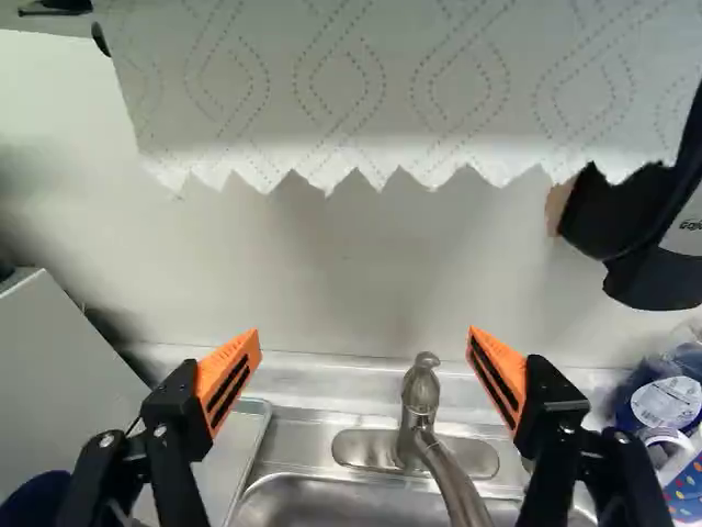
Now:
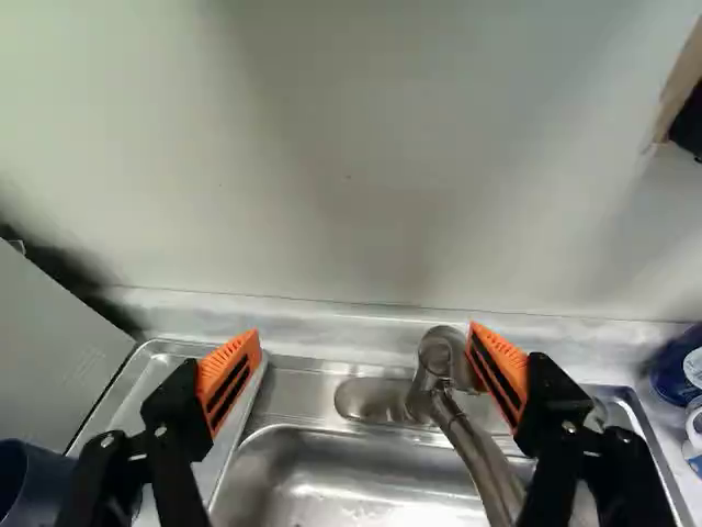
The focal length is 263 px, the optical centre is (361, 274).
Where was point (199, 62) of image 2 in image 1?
[249, 192]
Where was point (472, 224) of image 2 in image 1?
[436, 290]
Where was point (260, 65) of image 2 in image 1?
[288, 195]
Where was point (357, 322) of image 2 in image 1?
[351, 372]
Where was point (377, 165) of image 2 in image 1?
[364, 251]
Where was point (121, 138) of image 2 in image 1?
[183, 232]
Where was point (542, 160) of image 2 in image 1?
[475, 248]
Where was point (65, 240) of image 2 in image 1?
[110, 303]
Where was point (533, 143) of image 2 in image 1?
[467, 238]
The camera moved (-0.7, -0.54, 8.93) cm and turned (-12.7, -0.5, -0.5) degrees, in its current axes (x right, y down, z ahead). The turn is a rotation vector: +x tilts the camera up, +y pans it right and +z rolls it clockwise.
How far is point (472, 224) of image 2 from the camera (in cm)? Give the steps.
Same point in image 1: (436, 290)
Lens distortion: small
With the camera's turn undone = (436, 290) rotated by (12.7, 0.5, 0.5) degrees = (439, 232)
Shift in x = 439 − 472 = -33 px
Pixels from centre = 439 − 361 = 78 px
Depth = (focal length × move right − pixels from centre × move ahead) / shift = (263 × (-0.7) − 78 × 8.93) / (-33) = (-184.1 − 696.54) / (-33) = -880.64 / (-33) = 26.7 cm
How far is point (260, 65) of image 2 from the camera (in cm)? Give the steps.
Same point in image 1: (288, 195)
Lens distortion: small
With the camera's turn undone = (288, 195) rotated by (12.7, 0.5, 0.5) degrees = (284, 125)
Shift in y = 125 − 65 = 60 px
Pixels from centre = 125 − 274 = -149 px
Depth = (focal length × move down − pixels from centre × move ahead) / shift = (263 × (-0.54) − (-149) × 8.93) / 60 = (-142.02 − (-1330.57)) / 60 = 1188.55 / 60 = 19.8 cm
